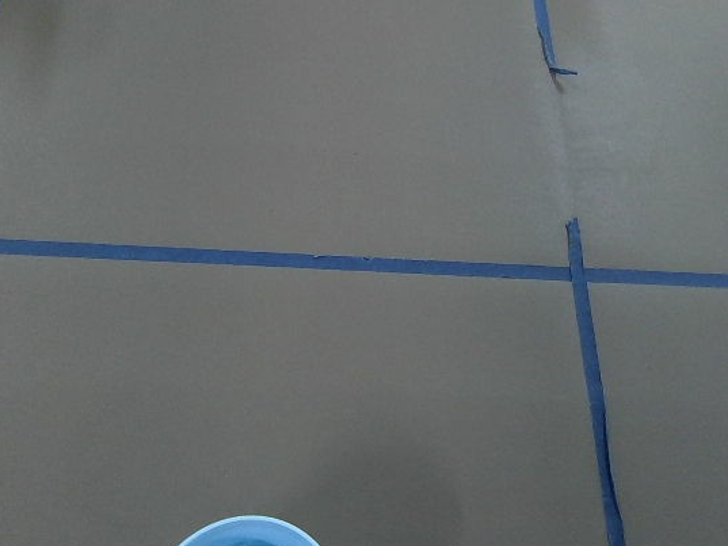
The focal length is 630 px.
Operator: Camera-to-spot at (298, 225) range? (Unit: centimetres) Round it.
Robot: About 40 centimeters.
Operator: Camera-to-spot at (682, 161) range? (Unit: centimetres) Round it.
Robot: About 45 centimeters.
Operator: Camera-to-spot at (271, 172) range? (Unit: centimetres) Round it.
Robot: About 41 centimeters.
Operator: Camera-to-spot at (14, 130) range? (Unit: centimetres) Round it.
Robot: About 40 centimeters.
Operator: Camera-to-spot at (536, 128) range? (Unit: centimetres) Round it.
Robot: About 45 centimeters.
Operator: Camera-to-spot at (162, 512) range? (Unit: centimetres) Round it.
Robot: About 32 centimeters.
